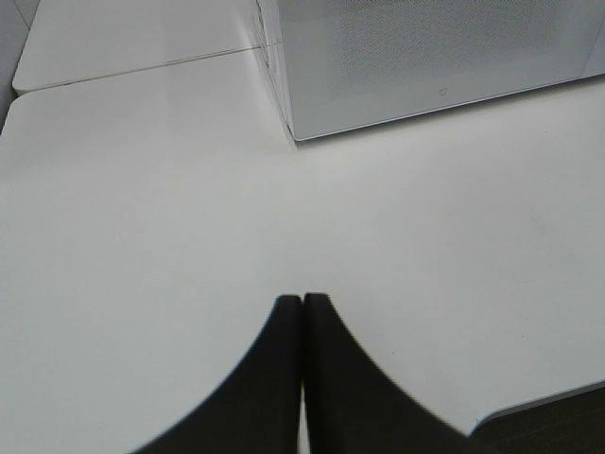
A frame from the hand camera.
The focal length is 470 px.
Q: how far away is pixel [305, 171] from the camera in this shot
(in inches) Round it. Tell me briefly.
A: Along the camera's viewing axis, pixel [305, 171] is 21 in out.
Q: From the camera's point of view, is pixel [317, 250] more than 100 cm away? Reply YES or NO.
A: NO
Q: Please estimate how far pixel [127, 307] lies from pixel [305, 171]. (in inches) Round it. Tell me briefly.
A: Measured point to point, pixel [127, 307] and pixel [305, 171] are 9 in apart.
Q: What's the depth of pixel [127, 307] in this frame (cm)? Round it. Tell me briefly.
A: Relative to the camera, pixel [127, 307] sits at a depth of 43 cm.
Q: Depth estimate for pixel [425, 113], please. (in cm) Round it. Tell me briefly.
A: Pixel [425, 113] has a depth from the camera of 58 cm.
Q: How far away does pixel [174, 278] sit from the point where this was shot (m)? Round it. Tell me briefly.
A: Seen from the camera, pixel [174, 278] lies at a depth of 0.45 m.
